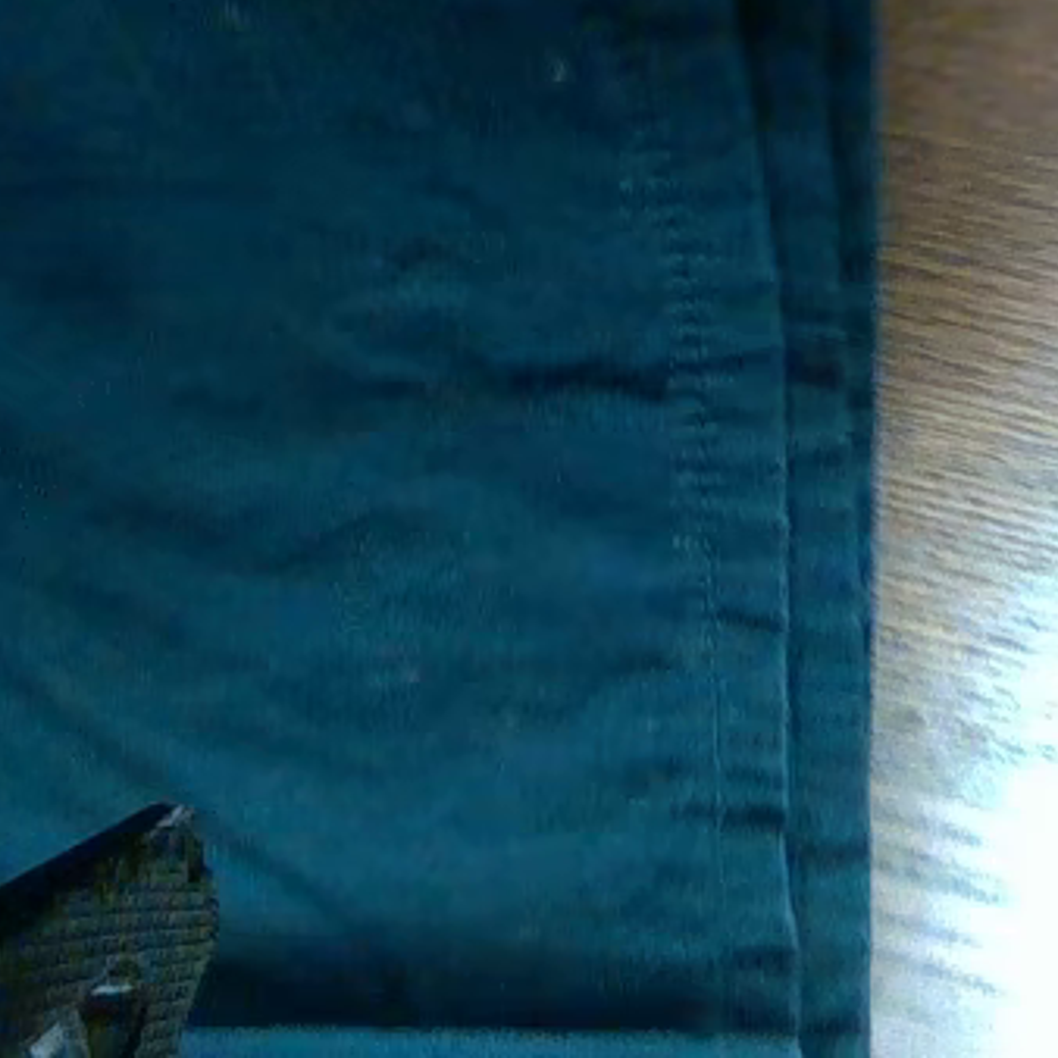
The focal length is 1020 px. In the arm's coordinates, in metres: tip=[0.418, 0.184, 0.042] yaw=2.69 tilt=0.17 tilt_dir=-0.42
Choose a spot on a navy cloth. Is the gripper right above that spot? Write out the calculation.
Navy cloth: pixel (270, 270)
Spot straight below the gripper: (722, 600)
Offset right in the image ~ -0.059 m
Offset up in the image ~ 0.042 m
Image right, in the arm's axes = (cos(yaw), sin(yaw)) = (cos(2.69), sin(2.69)) = (-0.900, 0.436)
Image up, in the arm's axes = (-sin(yaw), cos(yaw)) = (-0.436, -0.900)
Move = offset right * image right + offset up * image up = -0.059 * (-0.900, 0.436) + 0.042 * (-0.436, -0.900) = (0.035, -0.064) m
New position = tip + move = (0.418, 0.184) + (0.035, -0.064) = (0.453, 0.120) m
Distance to move = sqrt(0.035**2 + (-0.064)**2) = 0.073 m
Lined up (within 0.02 m)? 0.073 >= 0.02, so no
